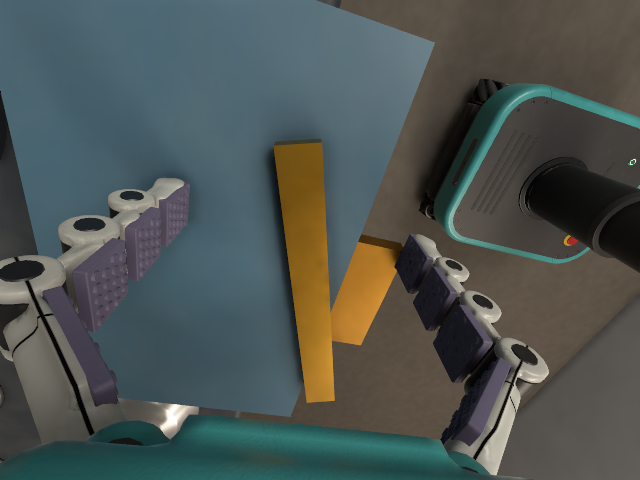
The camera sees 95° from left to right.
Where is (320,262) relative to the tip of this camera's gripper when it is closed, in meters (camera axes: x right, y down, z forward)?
(0.010, 0.016, 0.002)

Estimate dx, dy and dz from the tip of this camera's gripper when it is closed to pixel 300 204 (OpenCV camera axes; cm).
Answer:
(0.0, -1.1, -1.5)

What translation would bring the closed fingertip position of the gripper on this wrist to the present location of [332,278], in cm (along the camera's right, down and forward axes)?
(1.6, 2.7, 2.0)

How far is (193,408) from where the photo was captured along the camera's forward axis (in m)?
0.316

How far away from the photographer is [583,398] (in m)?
1.566

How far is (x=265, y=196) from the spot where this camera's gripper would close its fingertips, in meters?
0.025

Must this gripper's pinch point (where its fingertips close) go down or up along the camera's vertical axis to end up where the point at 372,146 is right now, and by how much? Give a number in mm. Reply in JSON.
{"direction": "up", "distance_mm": 37}

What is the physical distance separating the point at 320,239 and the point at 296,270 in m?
0.022

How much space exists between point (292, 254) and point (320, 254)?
1.4 cm

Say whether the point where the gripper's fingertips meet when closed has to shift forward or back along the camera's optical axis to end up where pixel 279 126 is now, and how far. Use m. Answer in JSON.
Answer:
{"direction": "back", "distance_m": 0.023}

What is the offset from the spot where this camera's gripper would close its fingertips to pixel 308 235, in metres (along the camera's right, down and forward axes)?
(0.004, 0.003, -0.007)

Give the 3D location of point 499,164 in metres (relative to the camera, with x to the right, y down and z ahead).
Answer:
(0.508, -0.214, 0.834)

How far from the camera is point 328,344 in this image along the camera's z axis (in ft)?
0.596

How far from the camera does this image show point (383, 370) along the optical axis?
1650mm

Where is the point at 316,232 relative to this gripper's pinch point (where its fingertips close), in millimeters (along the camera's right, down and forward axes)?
(8, 1, -7)

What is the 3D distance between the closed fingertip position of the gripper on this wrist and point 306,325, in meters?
0.060

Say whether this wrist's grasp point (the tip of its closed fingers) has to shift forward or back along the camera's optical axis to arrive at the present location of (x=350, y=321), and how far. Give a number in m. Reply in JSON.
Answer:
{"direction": "forward", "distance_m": 0.037}

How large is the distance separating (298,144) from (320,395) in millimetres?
172

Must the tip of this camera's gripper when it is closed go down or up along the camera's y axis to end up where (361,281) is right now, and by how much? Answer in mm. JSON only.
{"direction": "down", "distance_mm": 29}

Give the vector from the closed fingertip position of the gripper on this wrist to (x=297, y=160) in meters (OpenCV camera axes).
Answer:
(0.000, -0.029, -0.025)
